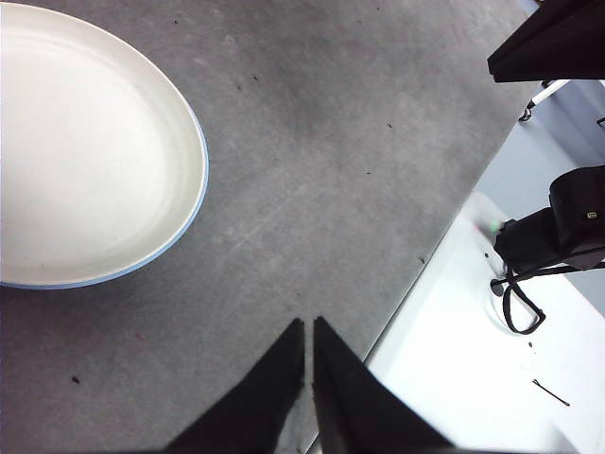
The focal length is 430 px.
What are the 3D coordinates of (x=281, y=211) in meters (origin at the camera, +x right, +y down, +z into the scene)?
(-0.025, -0.014, 0.380)

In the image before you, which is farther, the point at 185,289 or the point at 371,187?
the point at 371,187

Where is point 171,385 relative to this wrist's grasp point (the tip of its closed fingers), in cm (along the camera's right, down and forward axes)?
(-9.3, 7.6, 16.5)

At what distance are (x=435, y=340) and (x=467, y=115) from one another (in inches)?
12.68

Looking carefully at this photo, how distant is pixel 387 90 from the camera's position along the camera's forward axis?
0.52 metres

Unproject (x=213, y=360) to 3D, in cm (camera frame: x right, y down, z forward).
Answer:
(-6.9, 9.5, 30.7)

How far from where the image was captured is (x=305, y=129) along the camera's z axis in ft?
1.41

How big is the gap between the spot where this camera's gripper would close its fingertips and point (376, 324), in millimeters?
274

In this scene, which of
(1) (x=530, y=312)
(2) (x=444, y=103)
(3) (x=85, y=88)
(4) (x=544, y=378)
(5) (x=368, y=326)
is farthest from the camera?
(2) (x=444, y=103)

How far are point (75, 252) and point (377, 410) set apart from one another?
0.25 metres

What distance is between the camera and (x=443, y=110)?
1.830 ft

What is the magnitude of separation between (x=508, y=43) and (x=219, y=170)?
0.759 feet

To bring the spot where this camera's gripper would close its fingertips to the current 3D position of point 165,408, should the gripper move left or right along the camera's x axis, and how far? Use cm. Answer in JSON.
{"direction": "left", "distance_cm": 9.5}

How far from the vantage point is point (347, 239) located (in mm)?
405

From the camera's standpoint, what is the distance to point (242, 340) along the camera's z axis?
32.2 cm

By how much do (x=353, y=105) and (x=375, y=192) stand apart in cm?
10.6

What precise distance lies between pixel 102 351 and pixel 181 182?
0.12m

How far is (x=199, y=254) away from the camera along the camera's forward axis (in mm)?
331

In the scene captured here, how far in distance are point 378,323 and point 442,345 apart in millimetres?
76

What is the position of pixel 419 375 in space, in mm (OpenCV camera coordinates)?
(98, 133, 387)

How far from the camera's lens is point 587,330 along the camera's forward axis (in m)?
0.53

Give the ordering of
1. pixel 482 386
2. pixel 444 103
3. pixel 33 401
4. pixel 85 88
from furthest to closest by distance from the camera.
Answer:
pixel 444 103 > pixel 482 386 > pixel 85 88 > pixel 33 401

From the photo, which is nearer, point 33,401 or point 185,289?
point 33,401

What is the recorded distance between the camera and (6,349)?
25.2 centimetres

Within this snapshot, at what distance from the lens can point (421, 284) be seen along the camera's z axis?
0.43m

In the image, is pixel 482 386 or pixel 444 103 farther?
pixel 444 103

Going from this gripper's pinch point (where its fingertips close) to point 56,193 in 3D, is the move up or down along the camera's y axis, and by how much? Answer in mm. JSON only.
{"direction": "up", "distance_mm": 52}
